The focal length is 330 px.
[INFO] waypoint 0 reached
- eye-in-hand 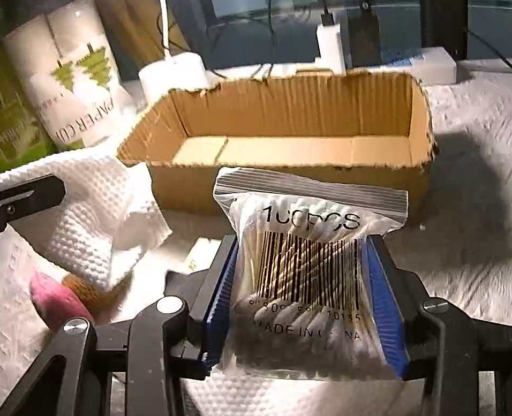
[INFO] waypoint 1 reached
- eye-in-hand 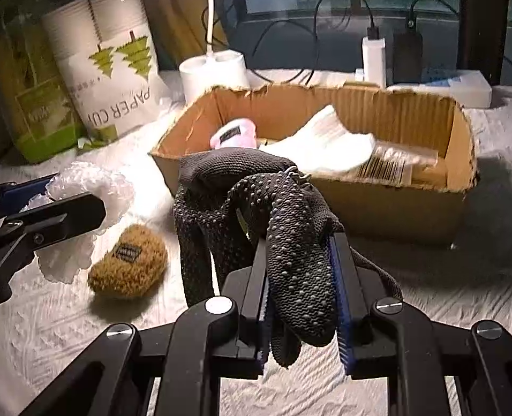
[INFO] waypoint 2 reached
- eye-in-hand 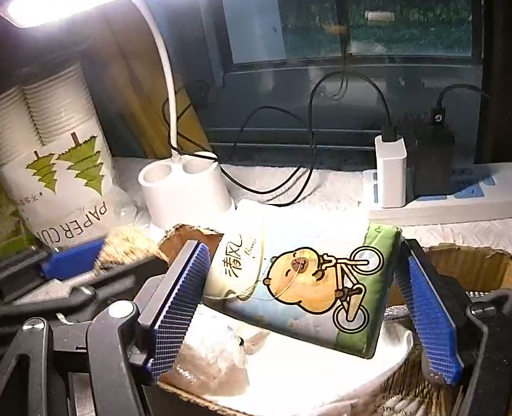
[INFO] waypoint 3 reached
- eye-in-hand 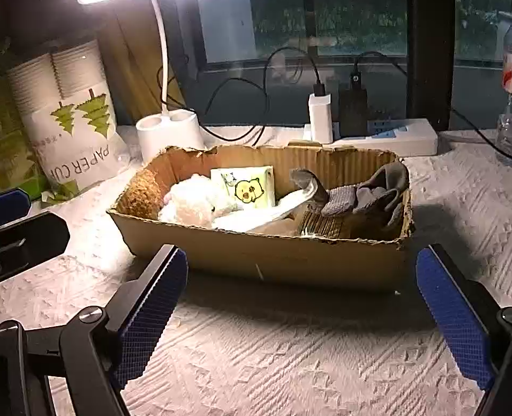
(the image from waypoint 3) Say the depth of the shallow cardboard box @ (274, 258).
Around 249 mm
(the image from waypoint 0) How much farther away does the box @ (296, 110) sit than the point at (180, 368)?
Around 241 mm
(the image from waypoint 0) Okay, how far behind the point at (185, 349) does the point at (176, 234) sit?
Around 208 mm
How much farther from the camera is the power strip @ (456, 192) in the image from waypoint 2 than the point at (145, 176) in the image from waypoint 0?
77 mm
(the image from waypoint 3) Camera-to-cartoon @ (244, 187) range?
Around 337 mm
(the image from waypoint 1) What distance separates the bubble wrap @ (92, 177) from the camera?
Around 158 mm
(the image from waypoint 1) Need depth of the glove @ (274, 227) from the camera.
Around 109 mm
